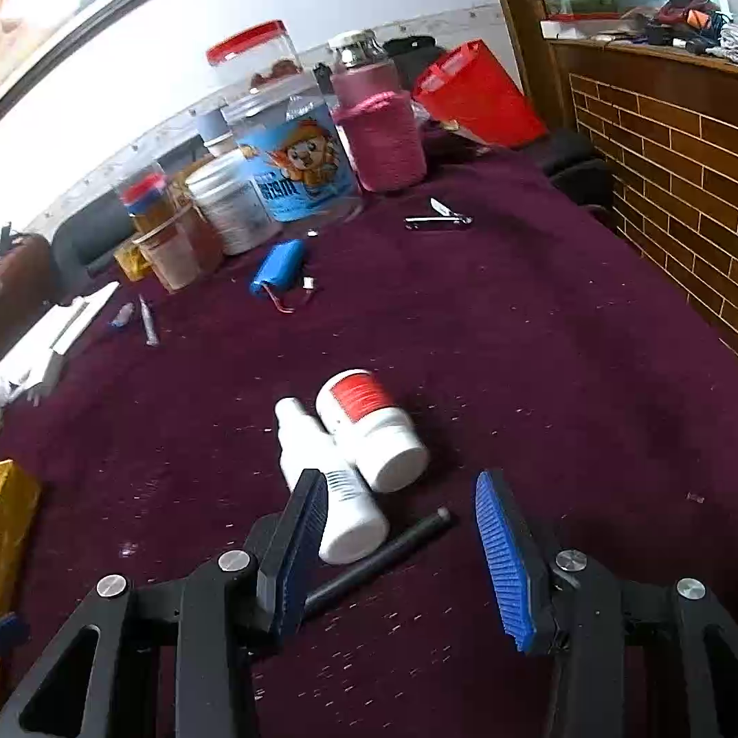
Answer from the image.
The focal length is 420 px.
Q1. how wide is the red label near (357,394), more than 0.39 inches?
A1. Yes

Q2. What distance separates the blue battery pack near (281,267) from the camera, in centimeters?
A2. 35.1 centimeters.

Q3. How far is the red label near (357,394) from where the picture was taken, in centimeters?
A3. Depth: 19.5 centimeters.

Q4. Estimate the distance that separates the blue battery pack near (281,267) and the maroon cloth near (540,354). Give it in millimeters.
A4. About 235 millimeters.

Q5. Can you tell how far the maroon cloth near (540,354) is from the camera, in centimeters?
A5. About 22.3 centimeters from the camera.

